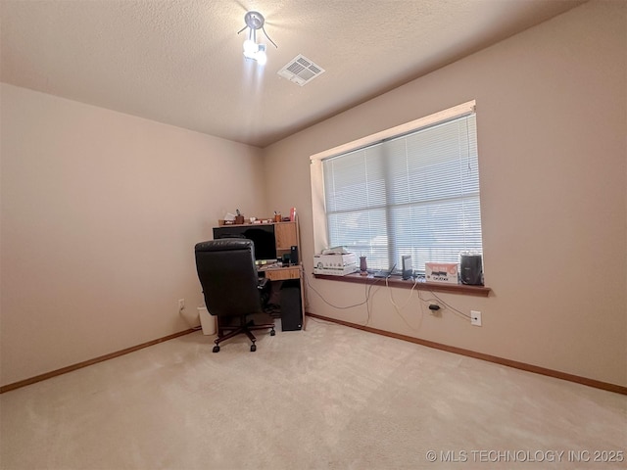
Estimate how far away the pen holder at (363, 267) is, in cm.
293.8
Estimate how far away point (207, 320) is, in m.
2.928
